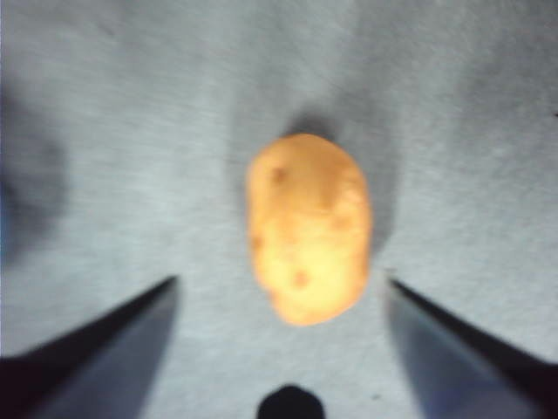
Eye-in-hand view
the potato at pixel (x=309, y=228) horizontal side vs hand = right
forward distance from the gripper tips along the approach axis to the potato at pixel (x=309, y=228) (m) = 0.039
